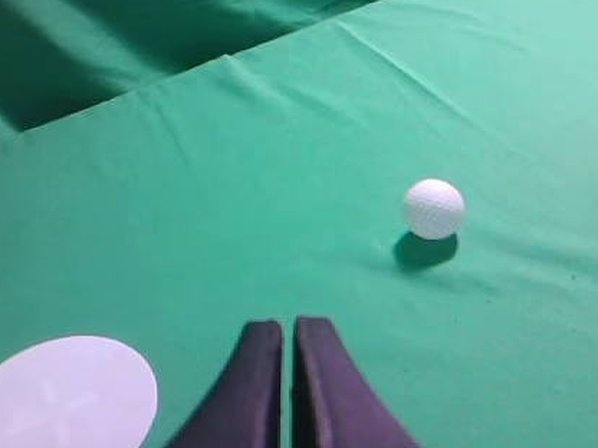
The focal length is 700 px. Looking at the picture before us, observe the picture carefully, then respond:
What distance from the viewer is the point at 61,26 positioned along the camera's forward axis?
722 millimetres

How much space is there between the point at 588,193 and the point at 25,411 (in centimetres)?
38.7

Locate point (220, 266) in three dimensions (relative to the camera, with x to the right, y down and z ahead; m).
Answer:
(-0.056, 0.030, 0.506)

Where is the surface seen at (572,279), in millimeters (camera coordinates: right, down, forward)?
(163, 33, 432)

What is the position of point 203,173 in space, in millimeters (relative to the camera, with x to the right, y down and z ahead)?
(-83, -44, 607)

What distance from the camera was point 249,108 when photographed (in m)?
0.681

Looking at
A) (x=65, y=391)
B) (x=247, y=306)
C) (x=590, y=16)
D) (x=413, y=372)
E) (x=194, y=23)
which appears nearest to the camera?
(x=413, y=372)

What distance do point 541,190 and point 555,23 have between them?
0.870ft

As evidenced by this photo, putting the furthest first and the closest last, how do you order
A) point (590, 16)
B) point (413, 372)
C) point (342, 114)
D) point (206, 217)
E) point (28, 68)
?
point (28, 68), point (590, 16), point (342, 114), point (206, 217), point (413, 372)

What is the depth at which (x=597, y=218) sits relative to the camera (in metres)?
0.467

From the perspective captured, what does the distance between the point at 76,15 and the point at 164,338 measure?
0.421 m

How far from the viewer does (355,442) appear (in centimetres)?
8.2

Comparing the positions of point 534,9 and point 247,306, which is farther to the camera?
point 534,9

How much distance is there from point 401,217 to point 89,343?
9.01 inches

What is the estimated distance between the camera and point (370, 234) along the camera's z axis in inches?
19.68

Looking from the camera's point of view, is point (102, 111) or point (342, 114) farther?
point (102, 111)

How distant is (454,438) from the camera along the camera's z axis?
1.201 ft

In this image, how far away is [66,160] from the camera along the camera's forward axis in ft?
2.210

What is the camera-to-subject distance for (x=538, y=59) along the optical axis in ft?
2.098

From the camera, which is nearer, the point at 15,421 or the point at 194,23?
the point at 15,421

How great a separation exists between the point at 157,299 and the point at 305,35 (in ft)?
1.349

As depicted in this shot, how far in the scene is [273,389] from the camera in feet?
0.308

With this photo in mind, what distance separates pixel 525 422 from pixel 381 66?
1.358ft
